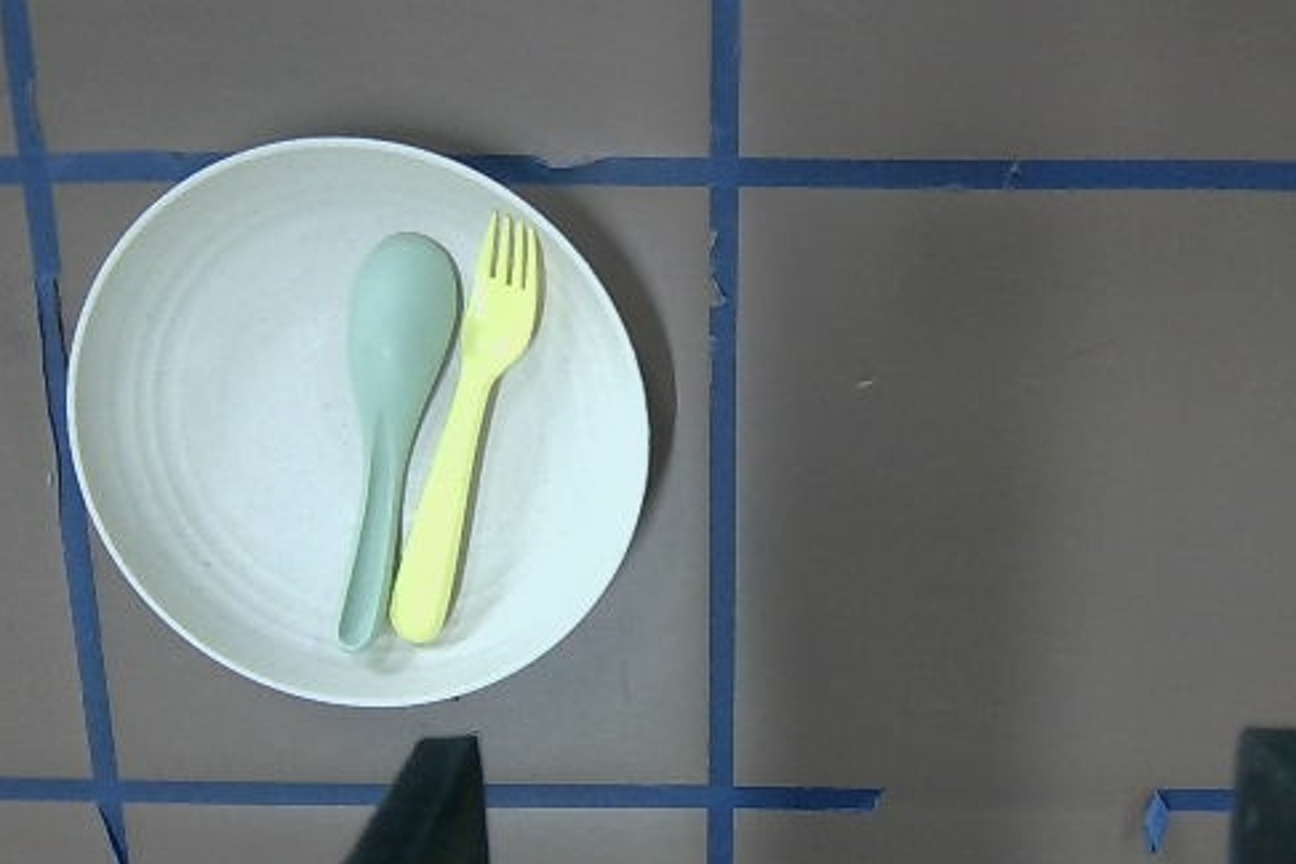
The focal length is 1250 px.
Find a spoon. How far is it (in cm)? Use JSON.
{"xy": [388, 412], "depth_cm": 43.6}
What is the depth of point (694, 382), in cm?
44.7
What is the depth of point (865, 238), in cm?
43.3
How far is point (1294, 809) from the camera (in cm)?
12.7
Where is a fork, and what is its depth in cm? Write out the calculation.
Position in the image: (465, 470)
Edges: (417, 644), (525, 223)
Size in pixels = √((525 − 417)² + (644 − 223)²) = 435 px
True size ≈ 15.7 cm
Depth = focal length × true size / size in pixels = 1250 × 15.7 / 435 = 45.1 cm
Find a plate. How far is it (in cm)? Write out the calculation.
Position in the image: (212, 441)
Edges: (146, 211), (568, 633)
Size in pixels = √((568 − 146)² + (633 − 211)²) = 597 px
True size ≈ 19.9 cm
Depth = focal length × true size / size in pixels = 1250 × 19.9 / 597 = 41.7 cm
